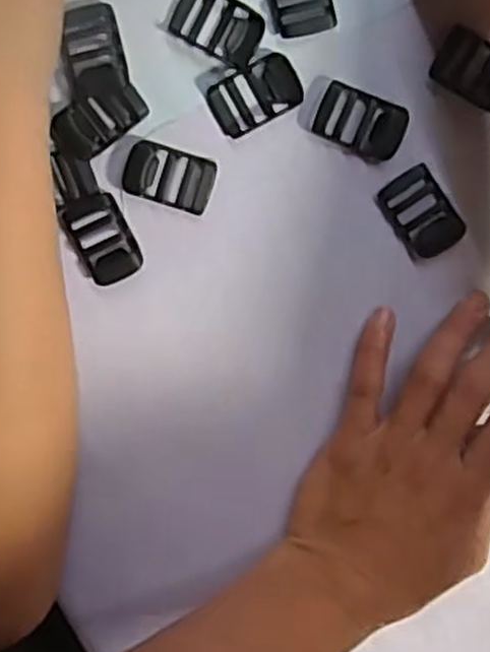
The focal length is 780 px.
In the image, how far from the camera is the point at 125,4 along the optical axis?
323 millimetres

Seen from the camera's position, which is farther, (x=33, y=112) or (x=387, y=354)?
(x=387, y=354)

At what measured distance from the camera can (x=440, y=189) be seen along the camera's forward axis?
338 millimetres

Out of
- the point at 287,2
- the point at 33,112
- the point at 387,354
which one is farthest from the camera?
the point at 387,354

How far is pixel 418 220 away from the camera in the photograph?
34.2cm

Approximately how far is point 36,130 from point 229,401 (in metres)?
0.154

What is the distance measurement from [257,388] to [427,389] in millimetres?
78

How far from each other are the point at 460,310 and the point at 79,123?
7.33 inches

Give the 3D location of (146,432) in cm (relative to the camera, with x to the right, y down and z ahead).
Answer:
(-4.7, 5.0, 37.7)

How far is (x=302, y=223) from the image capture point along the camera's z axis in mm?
347

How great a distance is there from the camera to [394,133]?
1.081ft

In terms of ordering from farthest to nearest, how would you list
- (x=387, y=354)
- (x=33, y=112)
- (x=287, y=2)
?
(x=387, y=354) → (x=287, y=2) → (x=33, y=112)

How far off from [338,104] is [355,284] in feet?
0.267

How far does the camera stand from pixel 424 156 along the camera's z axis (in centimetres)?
33.5

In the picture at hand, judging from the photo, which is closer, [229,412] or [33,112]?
[33,112]

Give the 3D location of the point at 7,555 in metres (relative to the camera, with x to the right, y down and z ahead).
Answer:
(-0.097, 0.093, 0.325)

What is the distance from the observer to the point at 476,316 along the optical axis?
0.346 meters

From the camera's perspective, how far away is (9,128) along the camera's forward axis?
278 millimetres

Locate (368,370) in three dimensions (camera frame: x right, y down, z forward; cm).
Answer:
(5.6, 2.0, 35.4)

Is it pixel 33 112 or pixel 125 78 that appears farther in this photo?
pixel 125 78

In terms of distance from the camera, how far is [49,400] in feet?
1.063

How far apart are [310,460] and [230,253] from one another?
0.104m

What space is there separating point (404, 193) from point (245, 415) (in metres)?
0.126
